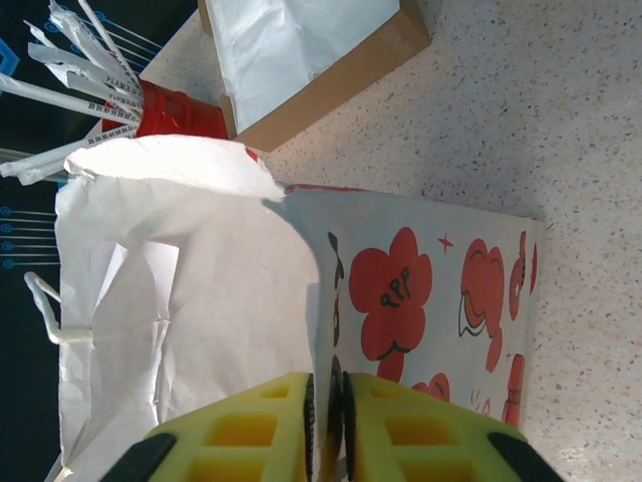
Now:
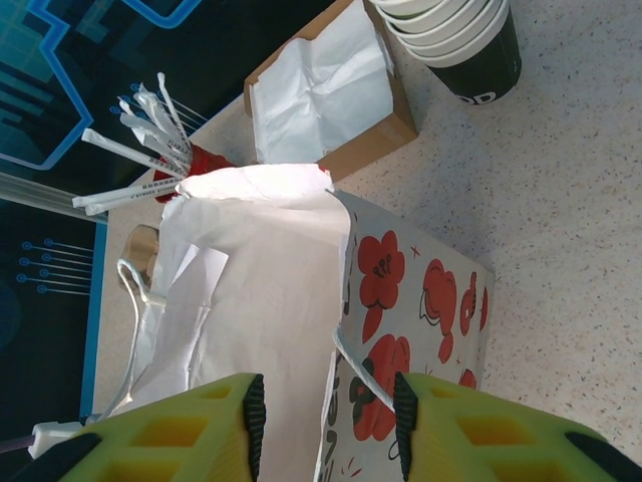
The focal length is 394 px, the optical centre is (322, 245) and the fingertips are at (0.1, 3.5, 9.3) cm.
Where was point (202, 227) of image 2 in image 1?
[129, 215]
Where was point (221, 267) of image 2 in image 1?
[172, 264]
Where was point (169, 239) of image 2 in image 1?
[75, 244]
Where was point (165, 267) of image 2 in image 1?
[78, 286]
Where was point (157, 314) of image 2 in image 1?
[84, 354]
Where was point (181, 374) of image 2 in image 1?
[145, 410]
